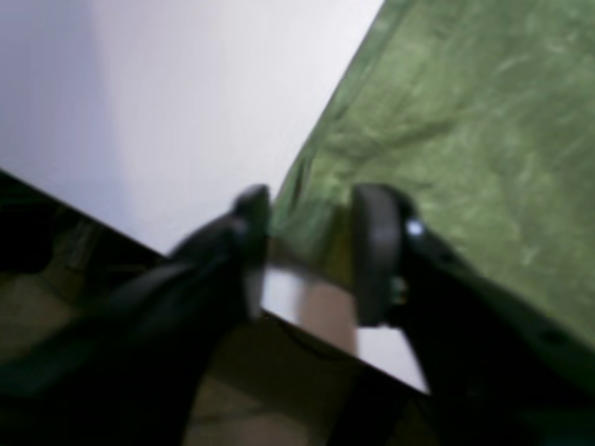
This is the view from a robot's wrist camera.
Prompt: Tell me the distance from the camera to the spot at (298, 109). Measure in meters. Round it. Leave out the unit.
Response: 0.13

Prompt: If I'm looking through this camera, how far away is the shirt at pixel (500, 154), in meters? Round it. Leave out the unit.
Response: 0.13

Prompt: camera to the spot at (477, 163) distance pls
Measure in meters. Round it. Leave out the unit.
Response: 0.13

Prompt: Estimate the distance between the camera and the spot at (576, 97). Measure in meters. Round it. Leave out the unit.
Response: 0.13

